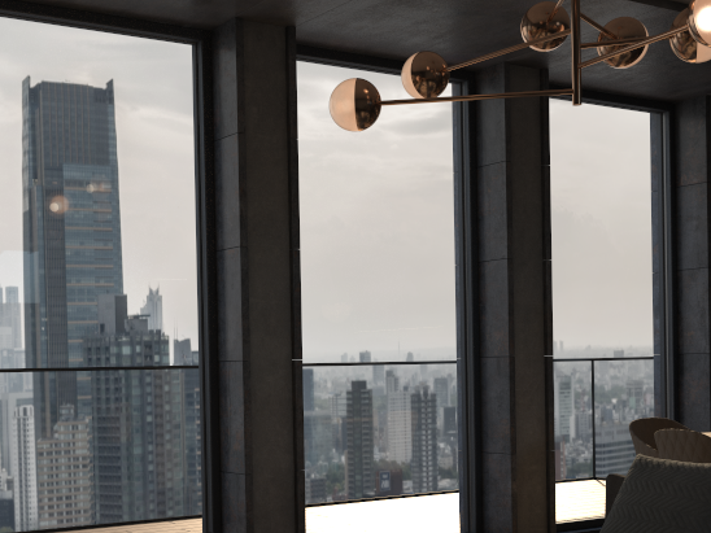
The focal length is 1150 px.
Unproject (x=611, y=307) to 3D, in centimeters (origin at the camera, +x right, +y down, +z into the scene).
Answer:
(177, 30, 816)

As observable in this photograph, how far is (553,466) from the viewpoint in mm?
7287

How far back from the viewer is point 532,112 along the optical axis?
7.45 m

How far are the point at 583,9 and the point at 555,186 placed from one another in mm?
1786

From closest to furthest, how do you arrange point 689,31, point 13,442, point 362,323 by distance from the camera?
point 689,31
point 13,442
point 362,323

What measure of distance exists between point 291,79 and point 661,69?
104 inches

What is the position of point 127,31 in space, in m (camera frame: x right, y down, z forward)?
(-1.20, -1.23, 6.09)

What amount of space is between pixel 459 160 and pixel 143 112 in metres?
2.21

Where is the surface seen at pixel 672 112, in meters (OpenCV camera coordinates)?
(2.25, -1.08, 8.61)

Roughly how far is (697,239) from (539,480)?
229 cm

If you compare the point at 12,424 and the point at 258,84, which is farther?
the point at 258,84

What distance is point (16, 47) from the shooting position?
5709 millimetres

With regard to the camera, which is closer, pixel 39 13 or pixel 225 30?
pixel 39 13

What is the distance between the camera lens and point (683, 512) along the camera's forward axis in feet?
13.9

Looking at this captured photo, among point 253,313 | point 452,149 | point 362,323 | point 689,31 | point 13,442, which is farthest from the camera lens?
point 452,149

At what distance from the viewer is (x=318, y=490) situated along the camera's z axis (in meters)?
6.56

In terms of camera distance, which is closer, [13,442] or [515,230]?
[13,442]

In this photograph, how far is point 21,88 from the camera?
5701 mm

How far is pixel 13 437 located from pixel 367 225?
8.25 feet

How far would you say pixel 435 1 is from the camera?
19.9ft

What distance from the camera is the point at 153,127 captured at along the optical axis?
6.13 m

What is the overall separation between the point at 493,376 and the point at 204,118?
2437 millimetres

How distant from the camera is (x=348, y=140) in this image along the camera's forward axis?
690 centimetres
